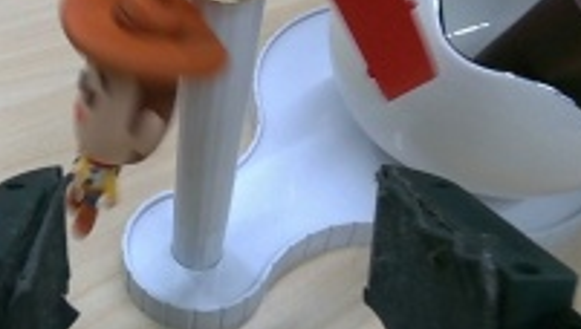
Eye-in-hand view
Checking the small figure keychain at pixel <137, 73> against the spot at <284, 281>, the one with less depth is the small figure keychain at pixel <137, 73>.
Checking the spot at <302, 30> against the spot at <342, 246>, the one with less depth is the spot at <342, 246>.
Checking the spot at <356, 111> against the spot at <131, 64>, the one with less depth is the spot at <131, 64>.
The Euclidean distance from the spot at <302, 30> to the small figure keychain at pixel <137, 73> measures 0.210 m.
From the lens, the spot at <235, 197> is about 0.256 m away.
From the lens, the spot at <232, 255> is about 0.238 m away.
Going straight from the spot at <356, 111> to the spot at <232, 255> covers 0.076 m.
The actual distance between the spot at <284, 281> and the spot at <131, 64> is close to 0.135 m.
